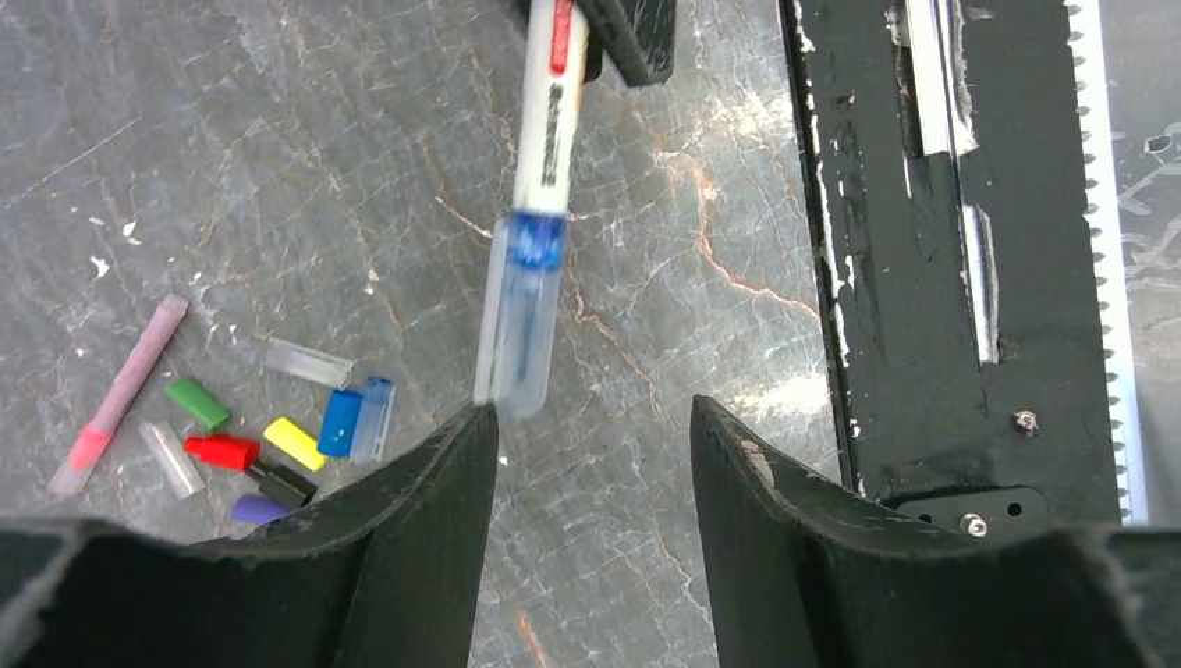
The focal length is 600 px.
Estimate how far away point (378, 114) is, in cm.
28.6
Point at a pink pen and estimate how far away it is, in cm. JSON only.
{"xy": [67, 483], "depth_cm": 30.7}
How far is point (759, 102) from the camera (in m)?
0.27
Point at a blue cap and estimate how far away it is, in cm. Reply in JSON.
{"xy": [341, 411], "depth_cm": 28.7}
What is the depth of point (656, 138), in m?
0.28
